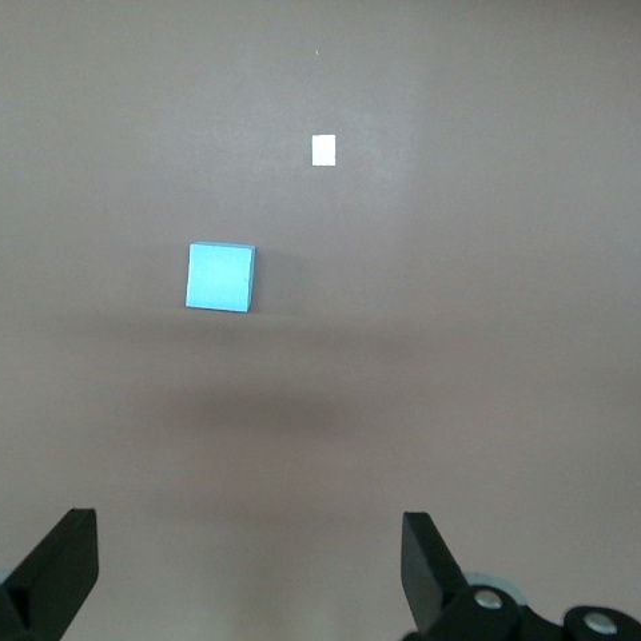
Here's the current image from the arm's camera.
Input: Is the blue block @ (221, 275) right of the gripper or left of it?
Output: The blue block @ (221, 275)? left.
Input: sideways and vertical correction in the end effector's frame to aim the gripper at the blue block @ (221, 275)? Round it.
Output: Go 0.05 meters to the left and 0.08 meters up.
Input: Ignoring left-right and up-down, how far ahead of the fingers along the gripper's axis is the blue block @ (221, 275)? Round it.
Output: Approximately 0.35 meters.
